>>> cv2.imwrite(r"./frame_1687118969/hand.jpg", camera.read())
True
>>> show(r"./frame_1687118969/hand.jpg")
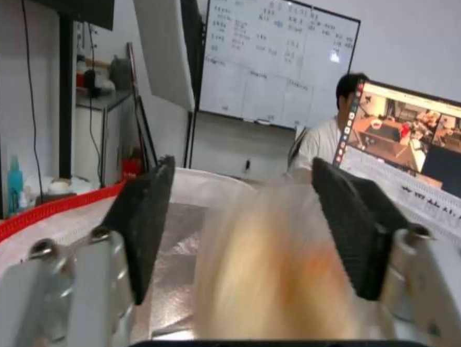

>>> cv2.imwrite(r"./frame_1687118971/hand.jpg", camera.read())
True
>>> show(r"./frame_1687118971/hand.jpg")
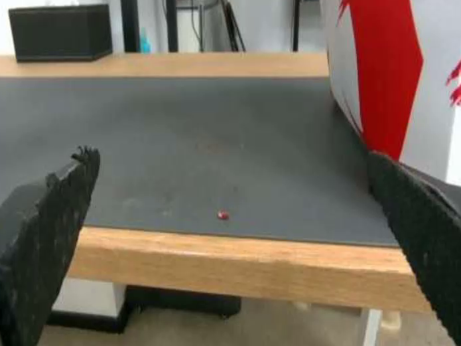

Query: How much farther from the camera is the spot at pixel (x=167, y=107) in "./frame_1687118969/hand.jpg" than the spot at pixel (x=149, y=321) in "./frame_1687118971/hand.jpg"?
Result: 1.58 m
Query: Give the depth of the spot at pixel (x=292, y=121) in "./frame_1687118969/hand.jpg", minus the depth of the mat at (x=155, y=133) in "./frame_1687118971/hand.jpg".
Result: 2.53 m
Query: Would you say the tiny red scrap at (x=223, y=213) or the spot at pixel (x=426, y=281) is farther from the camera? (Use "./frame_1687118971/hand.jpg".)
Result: The tiny red scrap at (x=223, y=213)
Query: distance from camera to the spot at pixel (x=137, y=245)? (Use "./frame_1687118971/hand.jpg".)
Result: ~0.23 m
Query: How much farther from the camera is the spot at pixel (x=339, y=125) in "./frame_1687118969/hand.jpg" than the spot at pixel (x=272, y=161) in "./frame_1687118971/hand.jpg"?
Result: 1.54 m
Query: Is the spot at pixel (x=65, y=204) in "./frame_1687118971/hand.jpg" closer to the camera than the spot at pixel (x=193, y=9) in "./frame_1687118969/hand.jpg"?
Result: Yes
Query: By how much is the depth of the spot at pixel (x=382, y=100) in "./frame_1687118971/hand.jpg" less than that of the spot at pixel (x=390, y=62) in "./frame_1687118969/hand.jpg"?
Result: 2.67 m
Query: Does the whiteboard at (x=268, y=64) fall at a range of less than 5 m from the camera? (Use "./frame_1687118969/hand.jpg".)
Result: Yes
